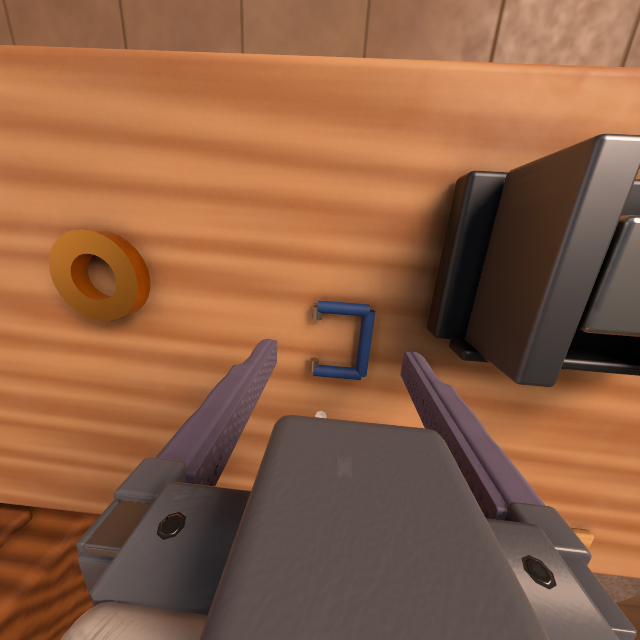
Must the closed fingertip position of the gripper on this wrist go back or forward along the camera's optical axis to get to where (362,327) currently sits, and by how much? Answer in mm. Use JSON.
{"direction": "forward", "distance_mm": 34}

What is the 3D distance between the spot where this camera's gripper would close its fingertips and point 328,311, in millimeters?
44

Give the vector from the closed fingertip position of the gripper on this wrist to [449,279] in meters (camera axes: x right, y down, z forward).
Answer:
(0.075, -0.052, 0.006)

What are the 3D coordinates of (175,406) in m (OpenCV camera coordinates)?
(-0.139, 0.083, 0.245)

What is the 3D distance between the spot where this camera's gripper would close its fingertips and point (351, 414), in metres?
0.09

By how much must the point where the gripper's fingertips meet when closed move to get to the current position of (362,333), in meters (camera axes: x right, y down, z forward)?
(0.021, -0.014, 0.035)

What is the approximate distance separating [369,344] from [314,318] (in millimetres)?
49

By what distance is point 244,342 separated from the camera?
0.722 feet

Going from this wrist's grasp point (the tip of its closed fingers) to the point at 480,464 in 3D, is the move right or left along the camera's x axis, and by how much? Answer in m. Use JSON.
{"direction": "right", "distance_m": 0.038}

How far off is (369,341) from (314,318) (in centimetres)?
4.7

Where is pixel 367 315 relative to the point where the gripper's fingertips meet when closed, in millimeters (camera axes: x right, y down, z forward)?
(24, -28, 29)

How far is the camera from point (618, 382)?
208mm

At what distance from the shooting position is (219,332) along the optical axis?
8.61 inches

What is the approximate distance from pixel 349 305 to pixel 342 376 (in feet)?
0.20

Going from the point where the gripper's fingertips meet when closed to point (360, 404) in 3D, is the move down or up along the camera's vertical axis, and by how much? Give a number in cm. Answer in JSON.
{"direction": "down", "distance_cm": 5.2}

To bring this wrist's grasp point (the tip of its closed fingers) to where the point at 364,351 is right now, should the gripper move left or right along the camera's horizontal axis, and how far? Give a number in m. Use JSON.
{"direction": "right", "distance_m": 0.023}

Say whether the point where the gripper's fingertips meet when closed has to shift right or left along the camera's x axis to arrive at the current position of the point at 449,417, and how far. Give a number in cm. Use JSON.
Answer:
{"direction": "right", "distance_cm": 3.9}

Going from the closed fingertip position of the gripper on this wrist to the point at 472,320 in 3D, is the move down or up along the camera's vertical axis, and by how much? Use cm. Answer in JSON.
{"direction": "up", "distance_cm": 2.4}

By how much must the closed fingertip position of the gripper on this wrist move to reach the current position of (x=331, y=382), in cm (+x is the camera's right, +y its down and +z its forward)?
(-0.2, 3.1, 6.0)

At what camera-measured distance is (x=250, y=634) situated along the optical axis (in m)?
0.02
